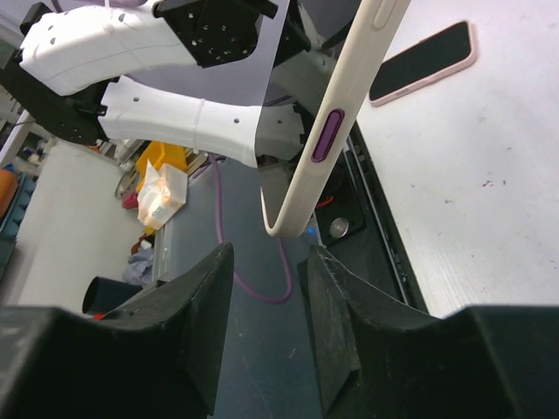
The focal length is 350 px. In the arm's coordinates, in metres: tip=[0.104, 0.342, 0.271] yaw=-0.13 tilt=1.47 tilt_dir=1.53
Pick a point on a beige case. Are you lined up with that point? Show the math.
Beige case: pixel (377, 19)
Where the gripper would land if lowered straight down: (481, 342)
Error right in the image ≈ 0.083 m (measured in the arm's xy plane; from this camera angle, the point appears left of the landing spot)
Error up in the image ≈ 0.018 m
Image right, in the arm's axes = (cos(yaw), sin(yaw)) = (cos(-0.13), sin(-0.13)) = (0.992, -0.130)
Image up, in the arm's axes = (-sin(yaw), cos(yaw)) = (0.130, 0.992)
Move = error right * image right + error up * image up = 0.083 * (0.992, -0.130) + 0.018 * (0.130, 0.992) = (0.085, 0.007) m
Target = tip + move = (0.104, 0.342) + (0.085, 0.007) = (0.189, 0.349) m
Distance to move = sqrt(0.085^2 + 0.007^2) = 0.085 m
Lined up (within 0.02 m)? 0.085 >= 0.02, so no
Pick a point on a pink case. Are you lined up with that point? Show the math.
Pink case: pixel (457, 67)
Where the gripper would land if lowered straight down: (481, 342)
Error right in the image ≈ 0.074 m (measured in the arm's xy plane; from this camera angle, the point appears left of the landing spot)
Error up in the image ≈ 0.318 m
Image right, in the arm's axes = (cos(yaw), sin(yaw)) = (cos(-0.13), sin(-0.13)) = (0.992, -0.130)
Image up, in the arm's axes = (-sin(yaw), cos(yaw)) = (0.130, 0.992)
Move = error right * image right + error up * image up = 0.074 * (0.992, -0.130) + 0.318 * (0.130, 0.992) = (0.115, 0.306) m
Target = tip + move = (0.104, 0.342) + (0.115, 0.306) = (0.219, 0.648) m
Distance to move = sqrt(0.115^2 + 0.306^2) = 0.327 m
Lined up (within 0.02 m)? 0.327 >= 0.02, so no
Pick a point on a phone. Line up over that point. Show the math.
Phone: pixel (449, 51)
Where the gripper would land if lowered straight down: (481, 342)
Error right in the image ≈ 0.074 m (measured in the arm's xy plane; from this camera angle, the point appears left of the landing spot)
Error up in the image ≈ 0.346 m
Image right, in the arm's axes = (cos(yaw), sin(yaw)) = (cos(-0.13), sin(-0.13)) = (0.992, -0.130)
Image up, in the arm's axes = (-sin(yaw), cos(yaw)) = (0.130, 0.992)
Move = error right * image right + error up * image up = 0.074 * (0.992, -0.130) + 0.346 * (0.130, 0.992) = (0.118, 0.334) m
Target = tip + move = (0.104, 0.342) + (0.118, 0.334) = (0.222, 0.676) m
Distance to move = sqrt(0.118^2 + 0.334^2) = 0.354 m
Lined up to begin with (within 0.02 m)? 0.354 >= 0.02, so no
